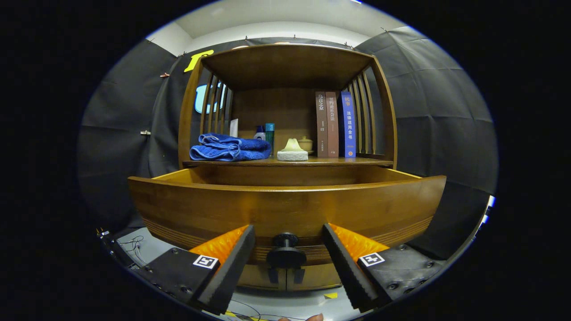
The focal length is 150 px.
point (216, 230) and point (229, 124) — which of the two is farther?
point (229, 124)

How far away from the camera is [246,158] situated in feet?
1.059

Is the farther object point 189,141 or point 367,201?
point 189,141

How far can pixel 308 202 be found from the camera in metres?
0.143

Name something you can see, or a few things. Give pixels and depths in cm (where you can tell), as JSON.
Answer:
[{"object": "pale sponge", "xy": [291, 151], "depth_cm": 32.8}, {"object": "folded blue towel", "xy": [229, 147], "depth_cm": 31.5}, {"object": "tabletop", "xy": [339, 162], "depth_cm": 29.4}, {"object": "black drawer knob", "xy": [285, 252]}, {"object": "wooden drawer", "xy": [285, 209], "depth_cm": 14.3}]

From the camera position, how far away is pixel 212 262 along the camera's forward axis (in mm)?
61

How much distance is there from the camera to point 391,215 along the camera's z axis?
0.489ft

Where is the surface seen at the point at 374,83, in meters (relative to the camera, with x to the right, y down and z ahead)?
(0.661, -0.733, 0.792)

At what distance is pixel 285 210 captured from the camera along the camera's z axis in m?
0.143

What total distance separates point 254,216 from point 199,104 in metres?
1.087

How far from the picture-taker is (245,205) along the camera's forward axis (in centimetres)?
14.1

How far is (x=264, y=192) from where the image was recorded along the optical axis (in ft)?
0.459

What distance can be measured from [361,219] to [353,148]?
36.0 cm

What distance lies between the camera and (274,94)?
59.3 centimetres

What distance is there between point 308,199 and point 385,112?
35.2 cm

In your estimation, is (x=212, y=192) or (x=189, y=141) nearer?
(x=212, y=192)

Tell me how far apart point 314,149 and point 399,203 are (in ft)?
1.435

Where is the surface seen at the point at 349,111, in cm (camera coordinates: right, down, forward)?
(20.8, -21.3, 43.3)
